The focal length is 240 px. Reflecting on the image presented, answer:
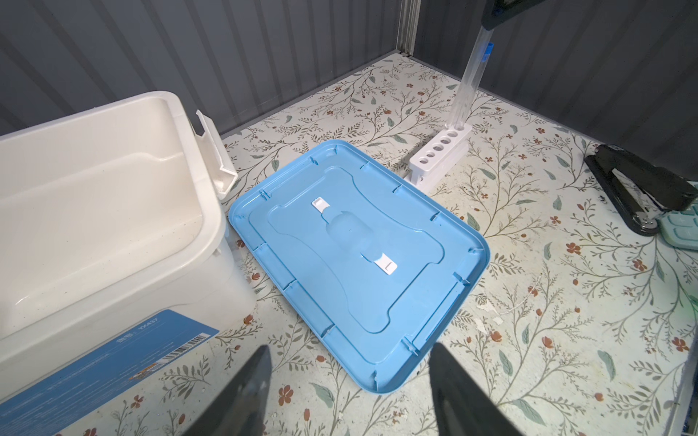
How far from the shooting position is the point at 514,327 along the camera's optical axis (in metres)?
0.292

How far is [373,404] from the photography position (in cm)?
25.5

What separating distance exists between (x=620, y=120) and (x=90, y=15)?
2.979ft

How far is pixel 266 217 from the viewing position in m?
0.384

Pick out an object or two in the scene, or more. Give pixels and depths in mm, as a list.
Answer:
- white bin (124,287): 150 mm

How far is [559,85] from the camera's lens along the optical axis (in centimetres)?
52.9

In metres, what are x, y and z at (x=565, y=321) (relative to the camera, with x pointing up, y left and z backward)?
(-0.117, -0.261, -0.294)

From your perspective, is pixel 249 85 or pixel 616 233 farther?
pixel 249 85

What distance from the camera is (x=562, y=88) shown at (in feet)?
1.731

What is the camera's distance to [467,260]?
337 mm

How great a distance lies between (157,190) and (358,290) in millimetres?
300

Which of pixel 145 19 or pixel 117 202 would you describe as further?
pixel 145 19

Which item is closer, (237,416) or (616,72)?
(237,416)

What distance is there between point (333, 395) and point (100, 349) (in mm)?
205

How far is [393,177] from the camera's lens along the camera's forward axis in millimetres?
416

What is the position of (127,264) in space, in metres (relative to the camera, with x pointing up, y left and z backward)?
(-0.062, 0.316, -0.348)

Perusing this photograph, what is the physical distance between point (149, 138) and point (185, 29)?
0.766ft

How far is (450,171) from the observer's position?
0.436 meters
